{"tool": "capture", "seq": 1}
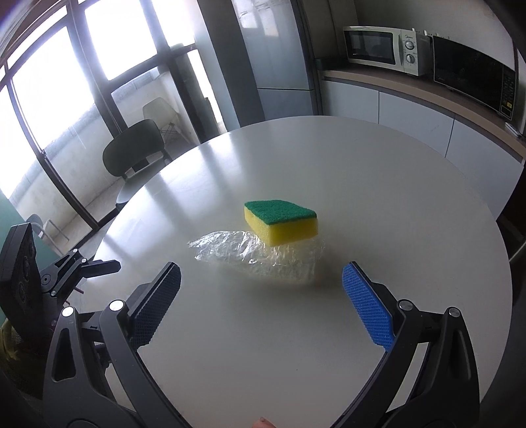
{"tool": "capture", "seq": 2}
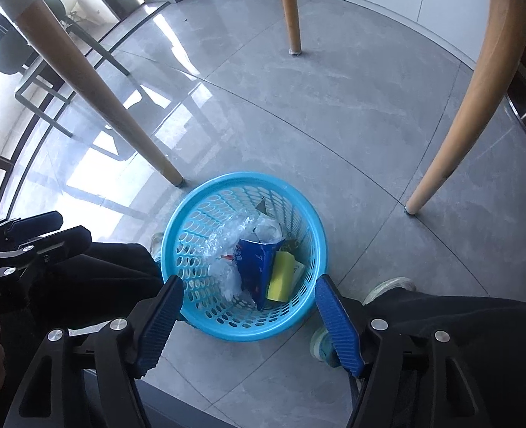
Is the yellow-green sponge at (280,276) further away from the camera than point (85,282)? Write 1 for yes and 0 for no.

1

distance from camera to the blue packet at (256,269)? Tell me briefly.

About 44.7 cm from the camera.

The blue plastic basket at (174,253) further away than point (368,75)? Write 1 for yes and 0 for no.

0

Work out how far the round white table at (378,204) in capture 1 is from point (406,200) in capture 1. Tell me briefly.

5.0 cm or so.

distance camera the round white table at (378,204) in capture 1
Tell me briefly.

26.0 cm or so.

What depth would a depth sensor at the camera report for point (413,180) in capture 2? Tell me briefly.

57.0 cm, roughly.

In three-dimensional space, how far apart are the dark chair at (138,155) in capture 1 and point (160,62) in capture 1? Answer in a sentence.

It's about 94.2 cm.

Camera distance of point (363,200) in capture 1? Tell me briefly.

Looks like 27.4 cm.

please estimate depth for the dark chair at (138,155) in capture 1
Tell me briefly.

Somewhere near 122.6 cm.

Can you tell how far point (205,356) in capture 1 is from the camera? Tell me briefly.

About 17.6 cm from the camera.

